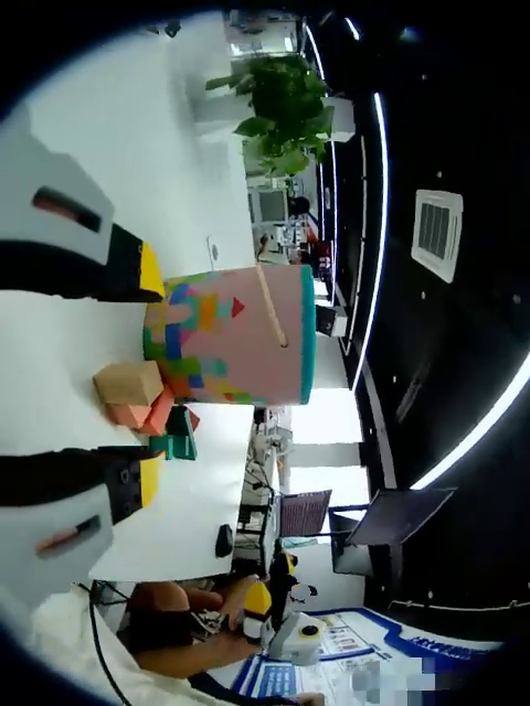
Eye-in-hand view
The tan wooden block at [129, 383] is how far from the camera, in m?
From where the picture was taken, the tan wooden block at [129, 383] is about 0.17 metres away.
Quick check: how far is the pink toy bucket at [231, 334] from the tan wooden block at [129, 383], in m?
Going straight from the pink toy bucket at [231, 334] to the tan wooden block at [129, 383] covers 0.11 metres.
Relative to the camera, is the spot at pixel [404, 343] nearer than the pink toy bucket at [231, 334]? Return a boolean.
false
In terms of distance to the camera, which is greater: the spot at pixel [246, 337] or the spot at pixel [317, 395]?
Between the spot at pixel [246, 337] and the spot at pixel [317, 395], the more distant from the lens is the spot at pixel [317, 395].
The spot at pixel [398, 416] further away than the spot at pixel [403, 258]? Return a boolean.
true
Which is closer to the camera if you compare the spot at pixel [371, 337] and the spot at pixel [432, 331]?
Checking the spot at pixel [371, 337] against the spot at pixel [432, 331], the one with less depth is the spot at pixel [432, 331].
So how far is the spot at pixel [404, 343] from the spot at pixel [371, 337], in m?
The spot at pixel [404, 343] and the spot at pixel [371, 337] sit about 1.41 metres from each other.
